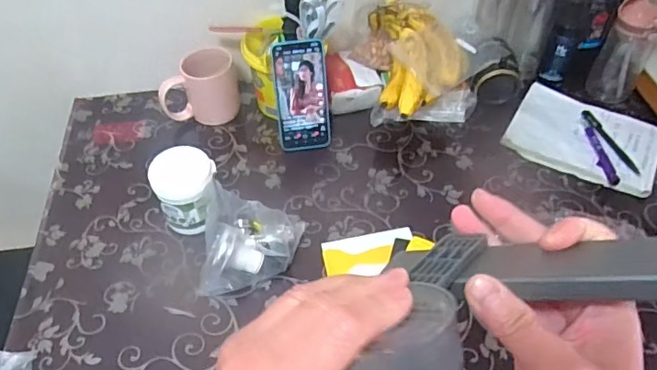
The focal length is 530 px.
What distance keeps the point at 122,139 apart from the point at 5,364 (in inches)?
15.76

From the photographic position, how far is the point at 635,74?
0.89m

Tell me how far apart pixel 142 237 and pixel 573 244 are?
2.037 ft

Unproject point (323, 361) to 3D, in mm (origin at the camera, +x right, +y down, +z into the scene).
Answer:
(-2, 69, 204)

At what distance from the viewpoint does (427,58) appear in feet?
2.77

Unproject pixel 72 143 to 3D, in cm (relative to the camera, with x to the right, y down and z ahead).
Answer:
(-44.7, -7.2, 88.7)

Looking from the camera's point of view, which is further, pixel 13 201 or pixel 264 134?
pixel 13 201

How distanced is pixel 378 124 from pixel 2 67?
0.77 metres

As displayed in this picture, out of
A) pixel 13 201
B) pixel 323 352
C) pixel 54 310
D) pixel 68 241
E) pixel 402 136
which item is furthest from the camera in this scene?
pixel 13 201

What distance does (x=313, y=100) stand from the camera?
822 mm

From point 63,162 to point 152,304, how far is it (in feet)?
1.13

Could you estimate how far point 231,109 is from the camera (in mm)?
911

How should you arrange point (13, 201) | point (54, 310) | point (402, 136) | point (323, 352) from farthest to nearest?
point (13, 201)
point (402, 136)
point (54, 310)
point (323, 352)

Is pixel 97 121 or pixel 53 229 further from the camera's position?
pixel 97 121

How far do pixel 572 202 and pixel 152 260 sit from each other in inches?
23.45

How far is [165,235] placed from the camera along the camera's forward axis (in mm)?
749

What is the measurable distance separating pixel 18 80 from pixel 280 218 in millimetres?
727

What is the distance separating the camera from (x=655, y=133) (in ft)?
2.75

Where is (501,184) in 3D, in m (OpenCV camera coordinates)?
(0.251, 0.000, 0.797)

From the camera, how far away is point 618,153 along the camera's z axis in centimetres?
81.3

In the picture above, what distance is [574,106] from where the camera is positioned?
87.9 cm

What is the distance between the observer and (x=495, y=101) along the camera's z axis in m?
0.87

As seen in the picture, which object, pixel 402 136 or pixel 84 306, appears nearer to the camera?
pixel 84 306
